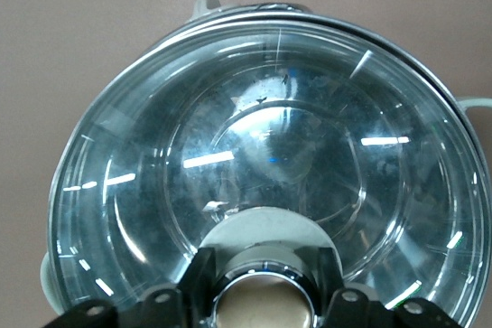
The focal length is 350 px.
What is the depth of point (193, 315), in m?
0.130
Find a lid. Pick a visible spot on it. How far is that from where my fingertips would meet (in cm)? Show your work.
Where the fingertips would meet: at (265, 266), depth ≈ 16.4 cm
Lid: at (293, 111), depth ≈ 20.9 cm
Forward = object depth - fingertip depth = 20.9 - 16.4 = 4.5 cm
Right of the fingertips ≈ 1.4 cm
Down from the fingertips ≈ -7.6 cm
Distance = sqrt(forward^2 + right^2 + down^2) = sqrt(4.5^2 + 1.4^2 + (-7.6)^2) = 8.9 cm
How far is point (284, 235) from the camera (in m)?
0.156
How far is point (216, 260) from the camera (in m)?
0.152
